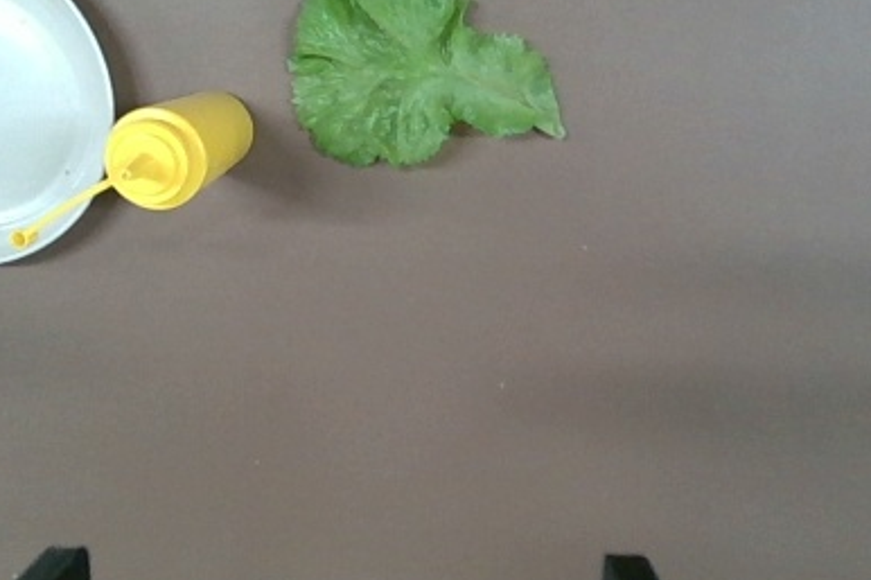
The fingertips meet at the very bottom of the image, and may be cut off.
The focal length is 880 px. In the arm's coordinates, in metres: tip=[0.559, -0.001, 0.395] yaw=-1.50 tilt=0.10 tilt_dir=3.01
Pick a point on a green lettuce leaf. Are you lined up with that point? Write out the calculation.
Green lettuce leaf: at (393, 71)
Where the gripper would land: (400, 220)
Offset right in the picture ≈ -0.002 m
Offset up in the picture ≈ 0.092 m
Picture right, in the arm's axes = (cos(yaw), sin(yaw)) = (cos(-1.50), sin(-1.50)) = (0.071, -0.997)
Picture up, in the arm's axes = (-sin(yaw), cos(yaw)) = (0.997, 0.071)
Move = offset right × picture right + offset up × picture up = -0.002 × (0.071, -0.997) + 0.092 × (0.997, 0.071) = (0.092, 0.009) m
New position = tip + move = (0.559, -0.001) + (0.092, 0.009) = (0.651, 0.008) m
Distance to move = √(0.092² + 0.009²) = 0.092 m
Lined up (within 0.02 m)? 0.092 ≥ 0.02, so no
